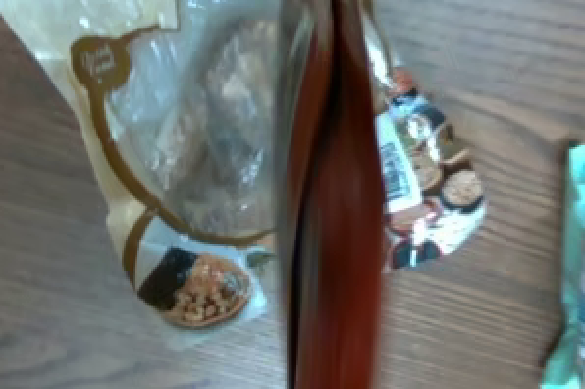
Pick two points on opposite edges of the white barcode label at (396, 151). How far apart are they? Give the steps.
Real size ≈ 3.5 cm
Edge pixels: (392, 119), (405, 209)
Size in pixels = √((405 - 392)² + (209 - 119)²) = 91 px
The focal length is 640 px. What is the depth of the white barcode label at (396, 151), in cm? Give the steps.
Distance = focal length × real size / size in pixels = 640 × 3.5 / 91 = 24.6 cm
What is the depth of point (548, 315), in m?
0.301
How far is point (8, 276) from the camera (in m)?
0.285
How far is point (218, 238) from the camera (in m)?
0.251
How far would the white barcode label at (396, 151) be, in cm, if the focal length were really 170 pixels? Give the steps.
Distance = focal length × real size / size in pixels = 170 × 3.5 / 91 = 6.5 cm
